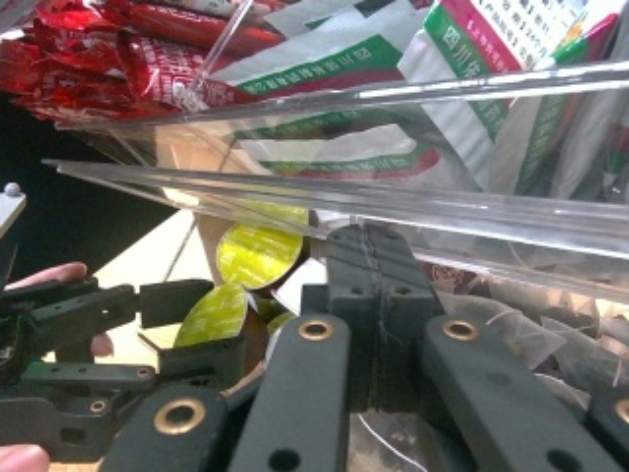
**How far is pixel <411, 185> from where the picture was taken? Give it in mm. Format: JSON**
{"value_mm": 111}

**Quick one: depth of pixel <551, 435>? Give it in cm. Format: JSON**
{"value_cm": 4.9}

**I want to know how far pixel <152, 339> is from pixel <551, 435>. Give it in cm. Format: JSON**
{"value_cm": 24.8}

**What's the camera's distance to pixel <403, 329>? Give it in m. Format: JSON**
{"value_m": 0.079}

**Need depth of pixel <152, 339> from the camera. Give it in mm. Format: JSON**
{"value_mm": 259}

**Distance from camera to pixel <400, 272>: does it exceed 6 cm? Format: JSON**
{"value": true}

